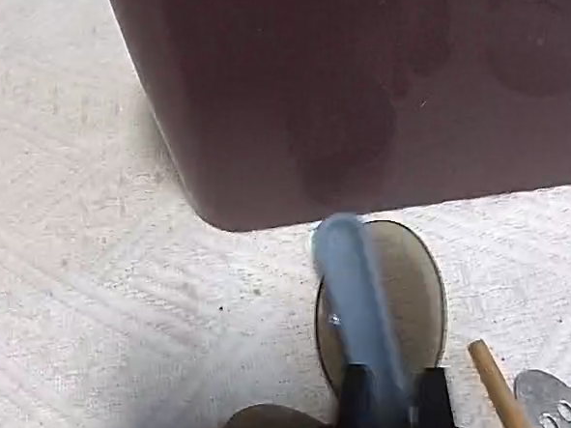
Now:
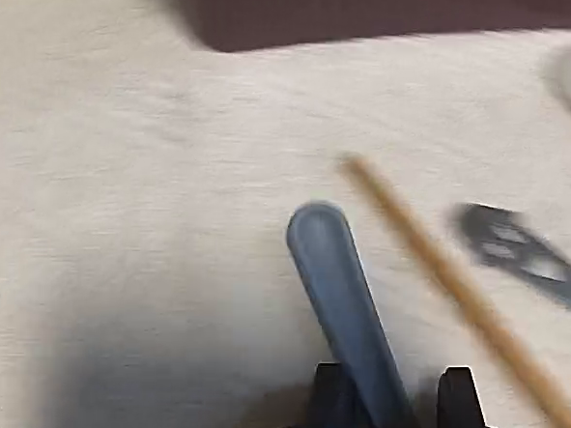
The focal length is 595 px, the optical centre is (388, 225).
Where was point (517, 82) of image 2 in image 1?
[548, 254]
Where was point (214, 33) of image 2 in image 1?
[213, 215]
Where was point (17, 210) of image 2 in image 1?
[27, 404]
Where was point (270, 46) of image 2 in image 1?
[278, 225]
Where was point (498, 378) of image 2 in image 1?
out of view
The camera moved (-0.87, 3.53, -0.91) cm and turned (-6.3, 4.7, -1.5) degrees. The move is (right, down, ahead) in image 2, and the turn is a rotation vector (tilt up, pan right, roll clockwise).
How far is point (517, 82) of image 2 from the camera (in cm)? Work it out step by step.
Same point in image 1: (548, 254)
Lens distortion: small
Without the rotation = (548, 254) rotated by (6.3, -4.7, 1.5) degrees = (497, 192)
Disparity in y = 192 - 82 = 110 px
Pixels from centre = 192 - 225 = -33 px
Depth = (focal length * move down - pixels from centre * move ahead) / disparity = (595 * 3.53 - (-33) * (-0.91)) / 110 = (2100.35 - 30.03) / 110 = 2070.32 / 110 = 18.8 cm
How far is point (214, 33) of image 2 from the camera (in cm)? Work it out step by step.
Same point in image 1: (213, 215)
Lens distortion: too large to triangulate
Estimated depth ≈ 16.6 cm
